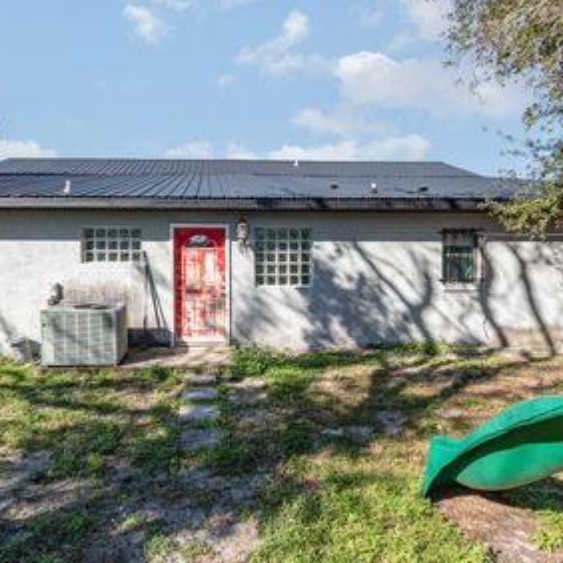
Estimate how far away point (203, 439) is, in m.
4.195
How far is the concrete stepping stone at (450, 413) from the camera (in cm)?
474.2
